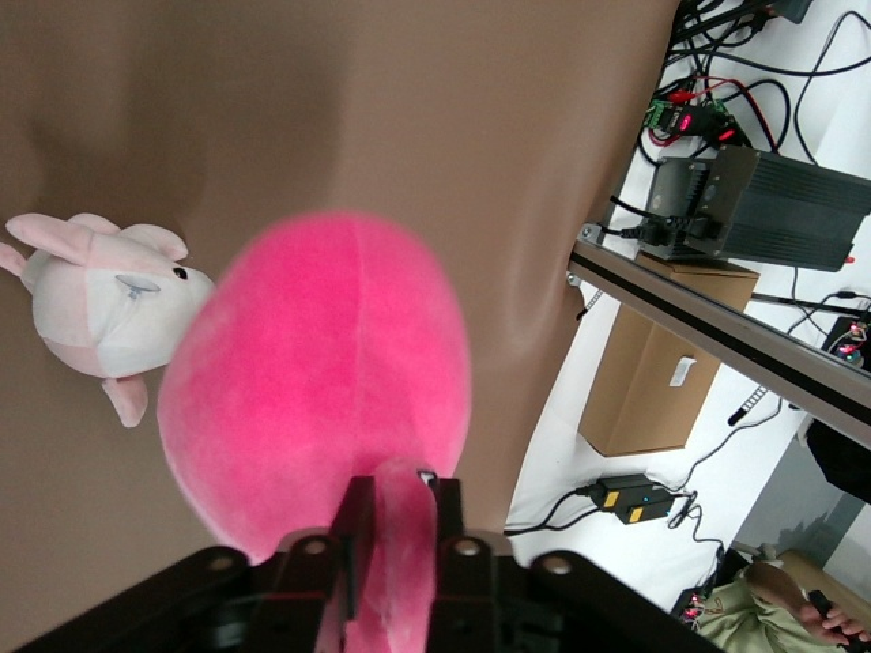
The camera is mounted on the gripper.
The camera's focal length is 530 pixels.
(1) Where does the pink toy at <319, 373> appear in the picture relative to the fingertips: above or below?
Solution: Above.
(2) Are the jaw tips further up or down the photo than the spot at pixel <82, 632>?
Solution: Up.
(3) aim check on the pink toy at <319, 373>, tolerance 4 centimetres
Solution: No.
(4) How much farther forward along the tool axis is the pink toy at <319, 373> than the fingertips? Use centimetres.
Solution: 2.4
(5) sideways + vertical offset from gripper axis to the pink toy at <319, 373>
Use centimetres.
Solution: 3.2 to the left, 4.6 up
